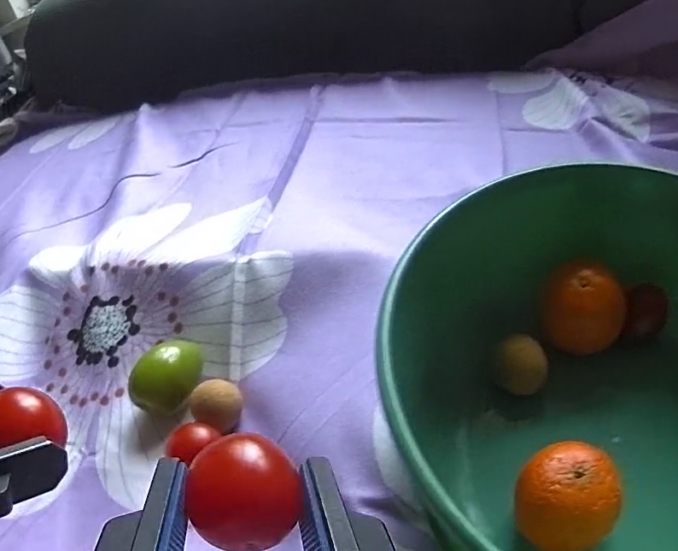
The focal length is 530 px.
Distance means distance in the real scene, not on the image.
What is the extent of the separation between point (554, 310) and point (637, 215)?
0.213ft

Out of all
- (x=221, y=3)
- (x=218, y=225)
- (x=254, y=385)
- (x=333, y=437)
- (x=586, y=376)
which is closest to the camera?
(x=333, y=437)

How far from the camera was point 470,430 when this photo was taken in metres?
0.213

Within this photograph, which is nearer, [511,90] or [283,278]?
[283,278]

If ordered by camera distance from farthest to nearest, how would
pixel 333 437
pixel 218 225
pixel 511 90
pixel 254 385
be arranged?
1. pixel 511 90
2. pixel 218 225
3. pixel 254 385
4. pixel 333 437

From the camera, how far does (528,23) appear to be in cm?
49.4

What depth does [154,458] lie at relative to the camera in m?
0.233

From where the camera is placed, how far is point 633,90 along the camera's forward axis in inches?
16.38

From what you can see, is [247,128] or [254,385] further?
[247,128]

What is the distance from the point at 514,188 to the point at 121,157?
387mm

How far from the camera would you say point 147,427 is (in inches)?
9.71

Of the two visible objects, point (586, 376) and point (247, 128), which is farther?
point (247, 128)

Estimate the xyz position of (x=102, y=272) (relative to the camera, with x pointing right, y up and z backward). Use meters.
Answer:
(-0.148, 0.004, -0.309)

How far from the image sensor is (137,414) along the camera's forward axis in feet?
0.831

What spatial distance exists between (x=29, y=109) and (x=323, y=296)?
0.657 metres

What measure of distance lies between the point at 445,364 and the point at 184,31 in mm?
544

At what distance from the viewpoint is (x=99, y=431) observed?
9.80 inches

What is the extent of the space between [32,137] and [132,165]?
323mm

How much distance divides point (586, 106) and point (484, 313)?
0.826ft

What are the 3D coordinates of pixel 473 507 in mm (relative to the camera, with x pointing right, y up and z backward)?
(56, -88, -189)

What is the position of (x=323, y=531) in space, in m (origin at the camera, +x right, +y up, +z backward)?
(-0.002, -0.046, -0.087)

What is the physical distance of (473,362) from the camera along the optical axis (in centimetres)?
23.0

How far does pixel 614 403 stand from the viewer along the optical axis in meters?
0.212
